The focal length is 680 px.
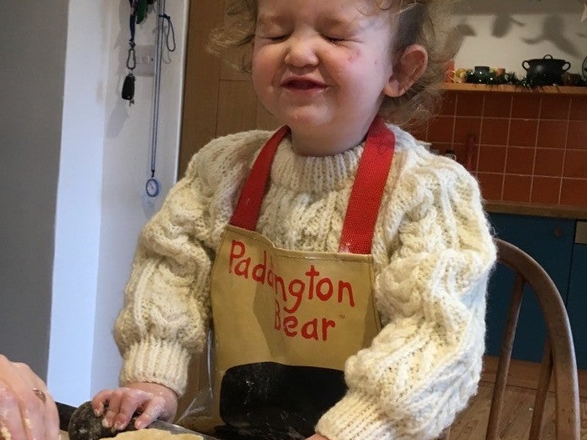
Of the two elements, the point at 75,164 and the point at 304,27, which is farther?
the point at 75,164

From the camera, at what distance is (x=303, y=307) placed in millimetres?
696

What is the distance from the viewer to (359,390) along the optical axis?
57 cm

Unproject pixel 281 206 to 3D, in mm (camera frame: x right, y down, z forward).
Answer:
(-13, -15, 744)

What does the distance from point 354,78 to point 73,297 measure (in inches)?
53.7

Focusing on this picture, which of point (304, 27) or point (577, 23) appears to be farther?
point (577, 23)

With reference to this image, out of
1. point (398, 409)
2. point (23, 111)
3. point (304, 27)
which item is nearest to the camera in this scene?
point (398, 409)

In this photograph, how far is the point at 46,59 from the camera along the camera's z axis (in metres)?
1.66

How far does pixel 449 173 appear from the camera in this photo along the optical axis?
68 cm

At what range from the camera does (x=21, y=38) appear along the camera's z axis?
1.67m

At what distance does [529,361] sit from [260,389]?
109 inches

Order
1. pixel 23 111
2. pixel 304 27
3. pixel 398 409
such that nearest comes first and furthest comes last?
pixel 398 409, pixel 304 27, pixel 23 111

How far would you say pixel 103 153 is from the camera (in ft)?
6.07

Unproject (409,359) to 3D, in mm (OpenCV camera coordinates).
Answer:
(96, 115, 570)

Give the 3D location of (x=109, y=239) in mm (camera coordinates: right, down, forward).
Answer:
(-514, 54, 1881)

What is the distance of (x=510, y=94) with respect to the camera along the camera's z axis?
367 centimetres

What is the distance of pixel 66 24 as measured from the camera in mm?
1631

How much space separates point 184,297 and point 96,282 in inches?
48.4

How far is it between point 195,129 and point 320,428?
4.43ft

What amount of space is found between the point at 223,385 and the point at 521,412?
247cm

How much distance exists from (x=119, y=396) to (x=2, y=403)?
0.24 meters

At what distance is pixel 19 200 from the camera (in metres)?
1.71

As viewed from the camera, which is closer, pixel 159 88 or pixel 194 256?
pixel 194 256
